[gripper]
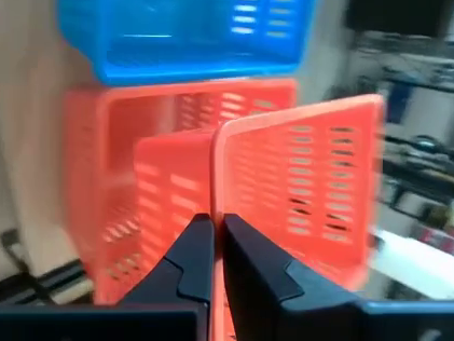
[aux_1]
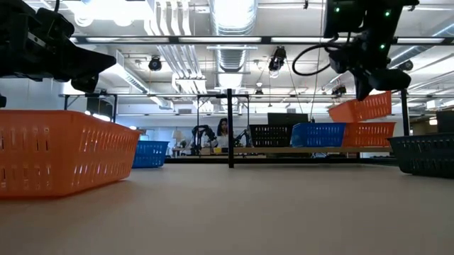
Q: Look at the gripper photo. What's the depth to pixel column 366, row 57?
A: 2.93m
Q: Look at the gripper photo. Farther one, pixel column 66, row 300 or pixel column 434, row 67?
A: Pixel column 434, row 67
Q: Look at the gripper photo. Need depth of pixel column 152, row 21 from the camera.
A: 0.26m
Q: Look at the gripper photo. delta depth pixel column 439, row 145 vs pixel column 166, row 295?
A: 2.85m
